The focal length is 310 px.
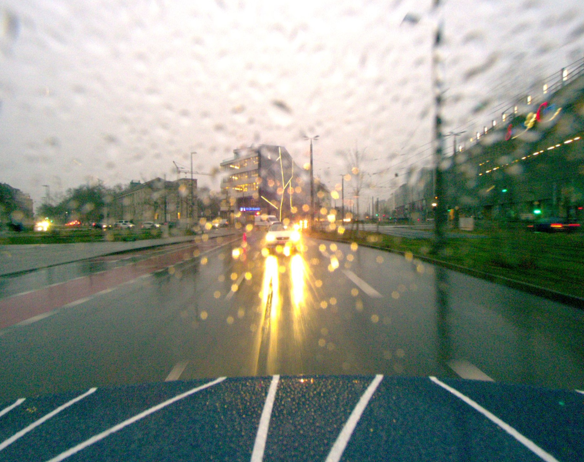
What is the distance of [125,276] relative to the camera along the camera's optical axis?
9710 millimetres

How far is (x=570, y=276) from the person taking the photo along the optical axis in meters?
8.13

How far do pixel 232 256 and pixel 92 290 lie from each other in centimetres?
713

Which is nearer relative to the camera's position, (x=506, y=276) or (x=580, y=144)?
(x=506, y=276)

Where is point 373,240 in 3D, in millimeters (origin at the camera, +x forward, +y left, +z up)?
(20654, -5354, -609)

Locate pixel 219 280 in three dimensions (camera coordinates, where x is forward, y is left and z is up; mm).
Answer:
(8696, 2104, -1404)

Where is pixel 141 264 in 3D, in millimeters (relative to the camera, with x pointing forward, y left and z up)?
(12462, 6307, -1389)

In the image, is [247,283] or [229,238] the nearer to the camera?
[247,283]

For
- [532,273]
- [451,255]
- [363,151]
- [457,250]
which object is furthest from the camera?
[363,151]

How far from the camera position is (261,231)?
177 ft

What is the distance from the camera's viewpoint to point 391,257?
12.3 meters

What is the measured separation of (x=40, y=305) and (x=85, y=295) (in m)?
0.92

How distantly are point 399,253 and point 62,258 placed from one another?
15429 millimetres

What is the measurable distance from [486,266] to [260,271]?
698 centimetres

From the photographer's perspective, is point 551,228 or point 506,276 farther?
point 551,228

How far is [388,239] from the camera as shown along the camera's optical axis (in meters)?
22.2

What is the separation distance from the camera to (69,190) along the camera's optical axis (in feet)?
86.0

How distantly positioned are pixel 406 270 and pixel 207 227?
28847 mm

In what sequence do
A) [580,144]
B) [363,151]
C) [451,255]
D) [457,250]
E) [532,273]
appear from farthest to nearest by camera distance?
1. [580,144]
2. [363,151]
3. [457,250]
4. [451,255]
5. [532,273]

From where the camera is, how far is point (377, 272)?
921 centimetres

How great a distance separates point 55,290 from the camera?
25.8 feet

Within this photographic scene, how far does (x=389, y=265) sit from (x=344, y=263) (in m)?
1.58

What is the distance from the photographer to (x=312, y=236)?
25523 millimetres
